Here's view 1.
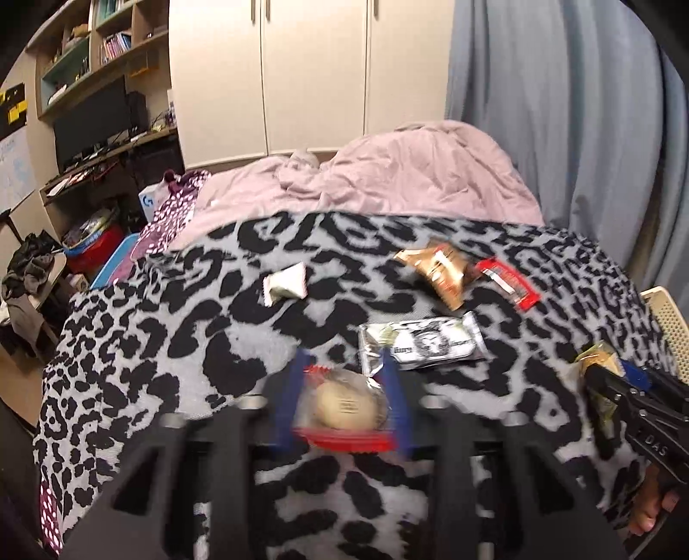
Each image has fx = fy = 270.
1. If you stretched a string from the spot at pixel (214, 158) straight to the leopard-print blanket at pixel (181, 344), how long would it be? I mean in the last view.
The straight-line distance between the spot at pixel (214, 158) and the leopard-print blanket at pixel (181, 344) is 48.5 inches.
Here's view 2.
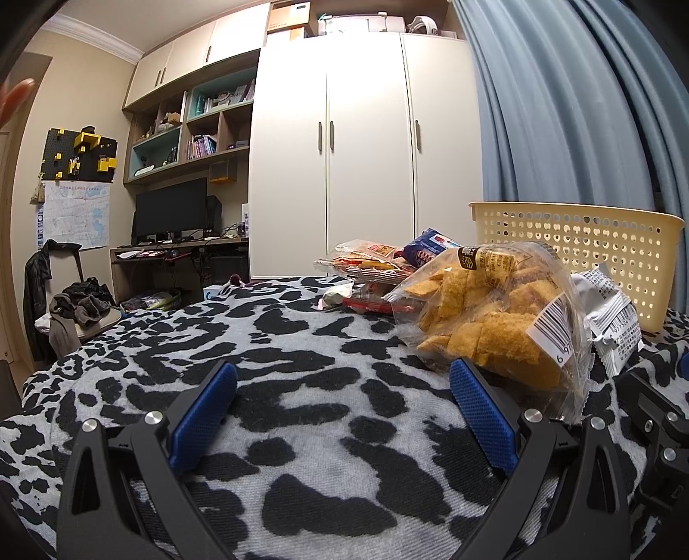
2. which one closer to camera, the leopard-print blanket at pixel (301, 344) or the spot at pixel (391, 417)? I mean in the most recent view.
Between the spot at pixel (391, 417) and the leopard-print blanket at pixel (301, 344), the nearer to the camera turns out to be the spot at pixel (391, 417).
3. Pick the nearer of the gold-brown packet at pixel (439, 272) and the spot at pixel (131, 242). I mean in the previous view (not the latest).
Comparing how far the gold-brown packet at pixel (439, 272) and the spot at pixel (131, 242) are from the camera, the nearer is the gold-brown packet at pixel (439, 272).
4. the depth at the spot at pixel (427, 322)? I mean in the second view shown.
Along the camera's viewing axis, the spot at pixel (427, 322) is 5.3 inches out.
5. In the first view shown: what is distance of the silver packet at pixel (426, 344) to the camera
The camera sees the silver packet at pixel (426, 344) at a depth of 6.6 inches.
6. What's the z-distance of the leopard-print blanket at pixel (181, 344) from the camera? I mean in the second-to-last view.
The leopard-print blanket at pixel (181, 344) sits 6.8 inches from the camera.
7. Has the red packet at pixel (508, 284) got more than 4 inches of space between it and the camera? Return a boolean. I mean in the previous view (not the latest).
true
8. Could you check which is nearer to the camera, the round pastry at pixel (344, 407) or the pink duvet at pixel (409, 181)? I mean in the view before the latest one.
The nearer to the camera, of the round pastry at pixel (344, 407) and the pink duvet at pixel (409, 181), is the round pastry.
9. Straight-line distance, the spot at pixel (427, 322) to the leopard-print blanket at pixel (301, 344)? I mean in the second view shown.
Taking depth into account, the spot at pixel (427, 322) and the leopard-print blanket at pixel (301, 344) are 3.3 inches apart.
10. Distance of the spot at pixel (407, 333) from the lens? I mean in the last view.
The spot at pixel (407, 333) lies at roughly 5.6 inches from the camera.
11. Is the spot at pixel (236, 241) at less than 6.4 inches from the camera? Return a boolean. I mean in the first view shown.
false
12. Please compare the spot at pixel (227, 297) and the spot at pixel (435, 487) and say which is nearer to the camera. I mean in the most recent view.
Between the spot at pixel (227, 297) and the spot at pixel (435, 487), the one that comes first in depth is the spot at pixel (435, 487).
